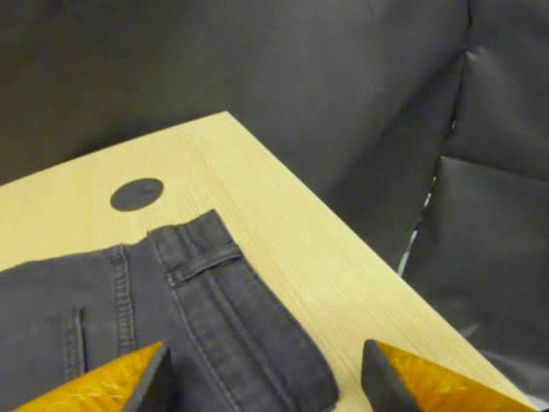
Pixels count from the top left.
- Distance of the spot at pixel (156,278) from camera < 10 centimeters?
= Nope.
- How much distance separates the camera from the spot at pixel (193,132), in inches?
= 17.1
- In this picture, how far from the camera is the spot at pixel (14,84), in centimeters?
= 32.4
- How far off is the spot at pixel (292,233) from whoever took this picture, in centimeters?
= 25.5
